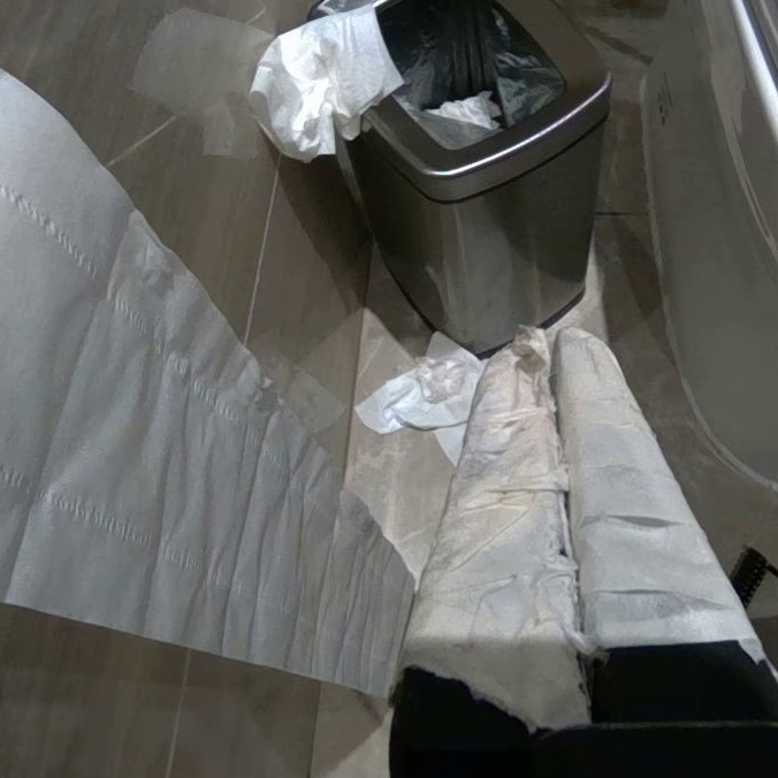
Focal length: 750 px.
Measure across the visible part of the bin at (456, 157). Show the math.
Actual size ≈ 19.9 cm
Opposite edges: (352, 178), (602, 130)
Apparent size = √((602 − 352)² + (178 − 130)²) = 255 px
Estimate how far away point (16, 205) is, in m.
0.150
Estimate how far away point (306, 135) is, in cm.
52.5
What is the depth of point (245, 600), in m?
0.272
